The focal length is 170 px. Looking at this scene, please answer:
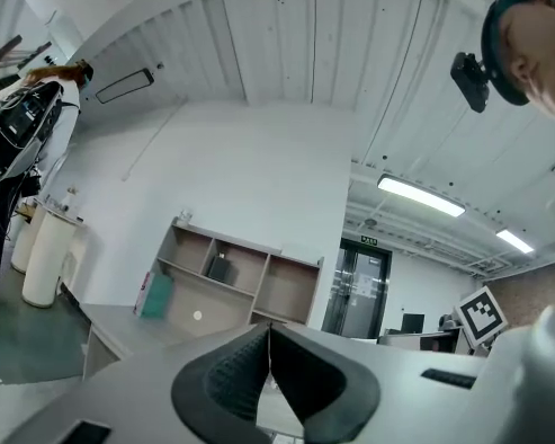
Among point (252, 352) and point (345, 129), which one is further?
point (345, 129)

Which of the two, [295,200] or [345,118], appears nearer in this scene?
[295,200]

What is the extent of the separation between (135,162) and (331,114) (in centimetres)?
201.4

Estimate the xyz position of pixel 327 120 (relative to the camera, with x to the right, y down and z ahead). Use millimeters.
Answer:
(459, -946, 1453)

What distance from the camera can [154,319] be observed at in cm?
71.9

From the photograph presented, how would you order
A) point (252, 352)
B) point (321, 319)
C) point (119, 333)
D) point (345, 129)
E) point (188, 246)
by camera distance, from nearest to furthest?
1. point (252, 352)
2. point (119, 333)
3. point (321, 319)
4. point (188, 246)
5. point (345, 129)

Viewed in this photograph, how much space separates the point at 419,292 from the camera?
297.1 cm

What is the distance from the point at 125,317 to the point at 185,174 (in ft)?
3.59

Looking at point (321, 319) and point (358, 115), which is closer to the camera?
point (321, 319)

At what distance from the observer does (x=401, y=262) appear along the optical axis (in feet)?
10.85

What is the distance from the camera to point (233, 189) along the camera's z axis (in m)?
1.14

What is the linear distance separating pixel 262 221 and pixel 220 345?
96.0cm

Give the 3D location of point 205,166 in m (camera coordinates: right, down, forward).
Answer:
(-0.566, -0.455, 1.271)

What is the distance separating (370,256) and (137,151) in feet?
14.37

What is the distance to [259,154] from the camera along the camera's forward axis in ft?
4.19

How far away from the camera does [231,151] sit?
1.32 metres

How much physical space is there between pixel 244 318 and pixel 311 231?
609 mm

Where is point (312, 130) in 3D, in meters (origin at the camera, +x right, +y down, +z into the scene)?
(0.302, -0.793, 1.388)

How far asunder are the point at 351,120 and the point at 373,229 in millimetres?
2509

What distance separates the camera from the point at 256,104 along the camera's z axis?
1.60m

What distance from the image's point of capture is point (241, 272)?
0.90 metres

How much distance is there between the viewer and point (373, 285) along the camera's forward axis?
125.54 inches

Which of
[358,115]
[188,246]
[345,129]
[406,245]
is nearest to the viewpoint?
[188,246]
